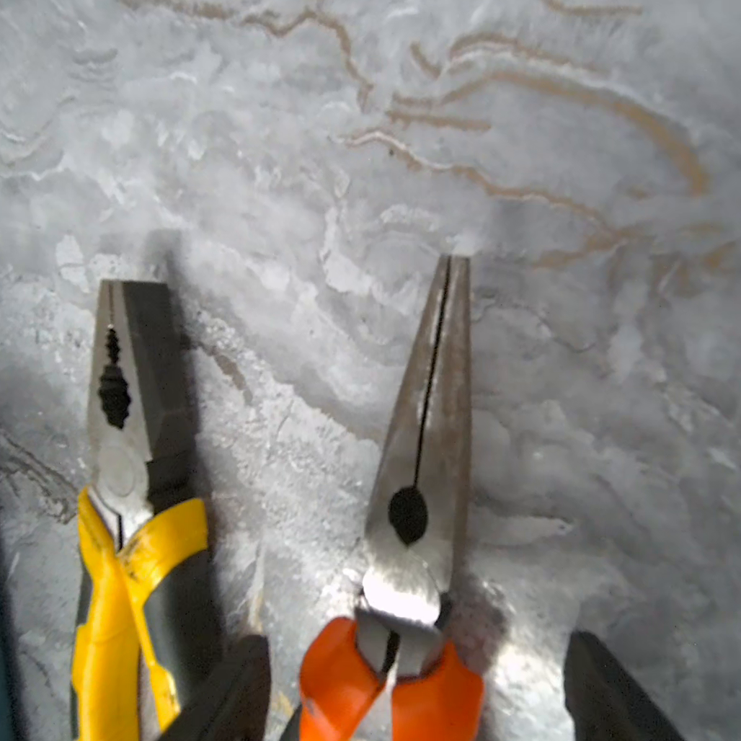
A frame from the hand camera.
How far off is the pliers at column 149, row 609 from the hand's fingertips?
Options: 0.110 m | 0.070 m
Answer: 0.070 m
